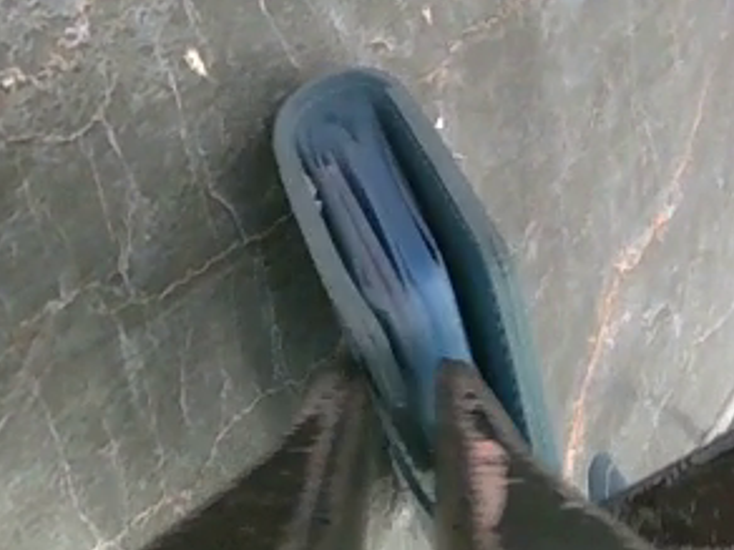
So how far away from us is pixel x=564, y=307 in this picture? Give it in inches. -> 12.3 inches or so.
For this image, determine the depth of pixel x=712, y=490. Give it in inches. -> Pixel x=712, y=490 sits about 6.3 inches away.
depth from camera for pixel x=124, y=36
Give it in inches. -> Estimated at 6.3 inches.
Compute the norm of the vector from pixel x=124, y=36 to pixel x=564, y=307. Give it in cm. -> ~18.3 centimeters
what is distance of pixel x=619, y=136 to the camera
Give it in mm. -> It's roughly 333 millimeters from the lens.
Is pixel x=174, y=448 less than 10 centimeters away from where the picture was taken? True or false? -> false
